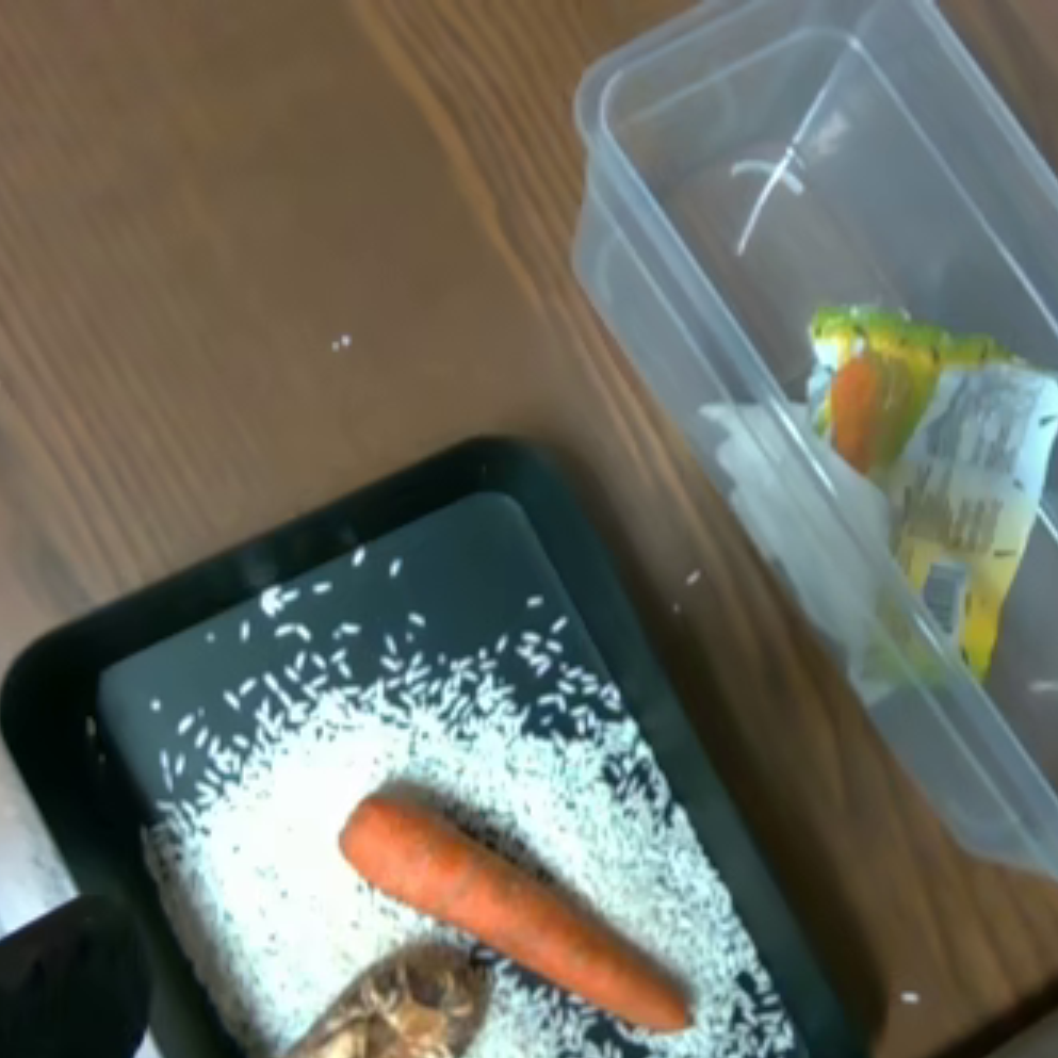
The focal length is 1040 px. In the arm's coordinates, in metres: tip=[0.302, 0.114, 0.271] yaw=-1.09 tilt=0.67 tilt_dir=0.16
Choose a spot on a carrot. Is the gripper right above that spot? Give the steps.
Carrot: at (410, 851)
Spot straight below the gripper: (439, 804)
Gap right in the image ≈ -0.011 m
Gap up in the image ≈ -0.014 m
Image right, in the arm's axes = (cos(yaw), sin(yaw)) = (cos(-1.09), sin(-1.09)) = (0.462, -0.887)
Image up, in the arm's axes = (-sin(yaw), cos(yaw)) = (0.887, 0.462)
Move = gap right × image right + gap up × image up = -0.011 × (0.462, -0.887) + (-0.014) × (0.887, 0.462) = (-0.018, 0.003) m
Target = tip + move = (0.302, 0.114) + (-0.018, 0.003) = (0.284, 0.117) m
Distance to move = √((-0.018)² + 0.003²) = 0.018 m
Lined up (within 0.02 m)? 0.018 < 0.02, so yes
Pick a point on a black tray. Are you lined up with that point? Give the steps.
Black tray: at (97, 781)
Spot straight below the gripper: (439, 804)
Gap right in the image ≈ -0.112 m
Gap up in the image ≈ 0.006 m
Image right, in the arm's axes = (cos(yaw), sin(yaw)) = (cos(-1.09), sin(-1.09)) = (0.462, -0.887)
Image up, in the arm's axes = (-sin(yaw), cos(yaw)) = (0.887, 0.462)
Move = gap right × image right + gap up × image up = -0.112 × (0.462, -0.887) + 0.006 × (0.887, 0.462) = (-0.046, 0.102) m
Target = tip + move = (0.302, 0.114) + (-0.046, 0.102) = (0.256, 0.216) m
Distance to move = √((-0.046)² + 0.102²) = 0.112 m
Lined up (within 0.02 m)? 0.112 ≥ 0.02, so no
